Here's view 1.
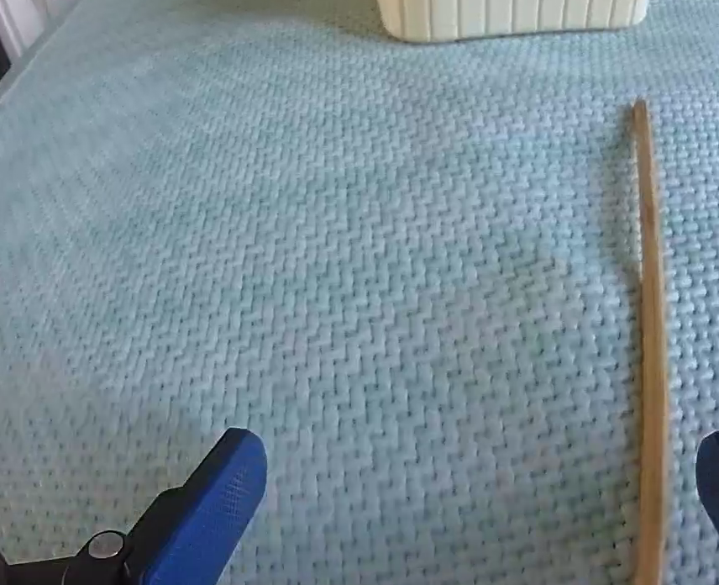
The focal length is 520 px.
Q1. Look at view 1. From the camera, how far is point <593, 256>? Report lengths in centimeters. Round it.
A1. 16

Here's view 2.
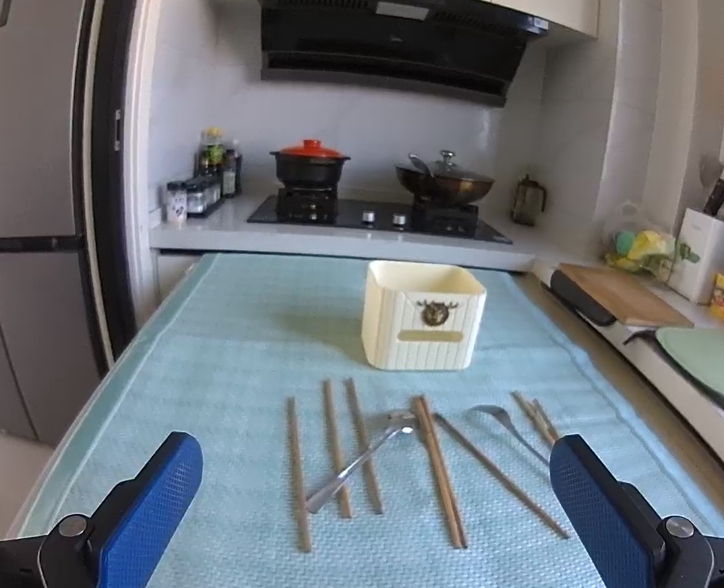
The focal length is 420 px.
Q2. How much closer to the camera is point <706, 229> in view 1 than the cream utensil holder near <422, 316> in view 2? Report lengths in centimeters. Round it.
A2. 41

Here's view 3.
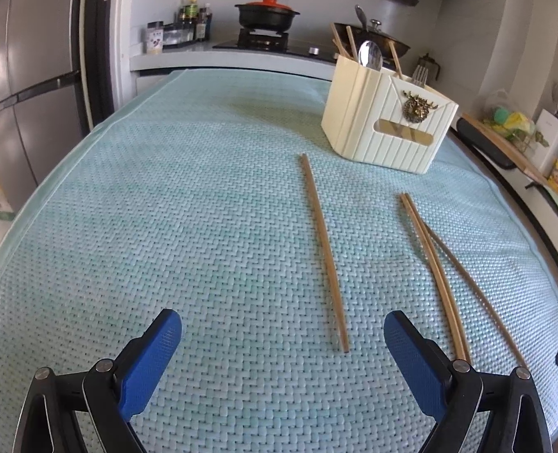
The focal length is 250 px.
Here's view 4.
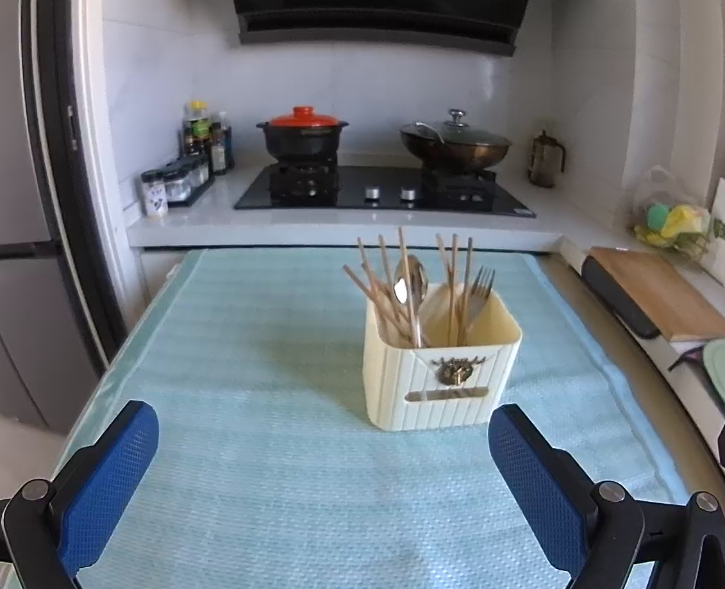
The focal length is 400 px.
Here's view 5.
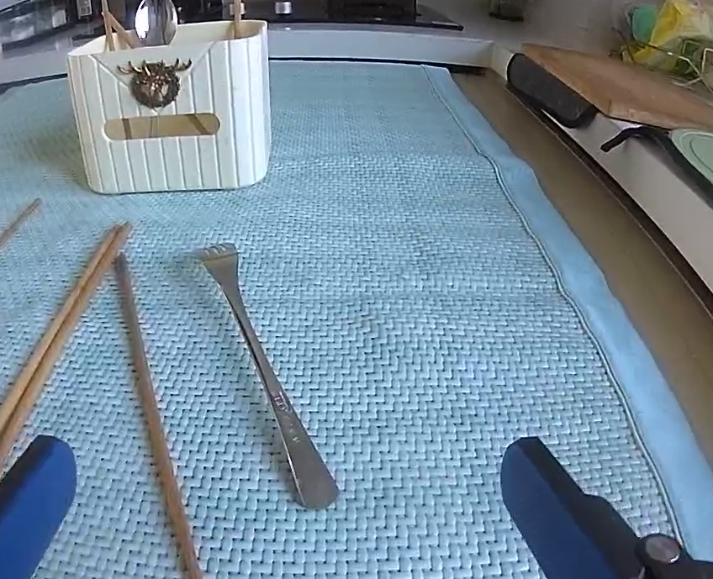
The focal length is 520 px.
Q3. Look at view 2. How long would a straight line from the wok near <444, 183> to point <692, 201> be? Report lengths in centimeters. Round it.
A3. 78

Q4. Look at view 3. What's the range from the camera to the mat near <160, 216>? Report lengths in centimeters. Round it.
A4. 20

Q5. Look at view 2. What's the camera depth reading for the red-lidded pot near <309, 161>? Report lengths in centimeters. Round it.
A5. 116

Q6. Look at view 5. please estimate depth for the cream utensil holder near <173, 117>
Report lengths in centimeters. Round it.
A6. 37

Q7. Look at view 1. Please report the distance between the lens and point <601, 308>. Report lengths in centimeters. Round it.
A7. 14

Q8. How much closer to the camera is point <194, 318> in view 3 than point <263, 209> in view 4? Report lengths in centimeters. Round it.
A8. 75

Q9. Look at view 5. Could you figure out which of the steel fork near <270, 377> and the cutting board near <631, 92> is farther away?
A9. cutting board

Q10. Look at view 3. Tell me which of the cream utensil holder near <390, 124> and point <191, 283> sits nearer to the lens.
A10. point <191, 283>

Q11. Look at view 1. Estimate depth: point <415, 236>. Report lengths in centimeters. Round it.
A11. 17

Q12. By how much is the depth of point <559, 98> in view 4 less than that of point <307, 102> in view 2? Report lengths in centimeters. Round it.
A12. 28

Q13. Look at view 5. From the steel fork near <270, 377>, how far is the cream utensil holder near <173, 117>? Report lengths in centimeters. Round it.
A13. 24

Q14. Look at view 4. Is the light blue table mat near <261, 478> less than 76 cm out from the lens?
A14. yep

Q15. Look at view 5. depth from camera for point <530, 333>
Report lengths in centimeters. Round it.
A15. 29

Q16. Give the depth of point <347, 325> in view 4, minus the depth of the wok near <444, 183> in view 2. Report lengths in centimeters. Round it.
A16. -54

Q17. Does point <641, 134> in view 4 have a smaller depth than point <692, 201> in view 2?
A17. yep

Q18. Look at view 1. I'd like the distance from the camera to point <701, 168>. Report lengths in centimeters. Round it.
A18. 17

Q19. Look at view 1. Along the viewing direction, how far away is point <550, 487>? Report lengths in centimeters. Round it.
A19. 12

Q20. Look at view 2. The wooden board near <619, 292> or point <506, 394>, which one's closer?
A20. point <506, 394>

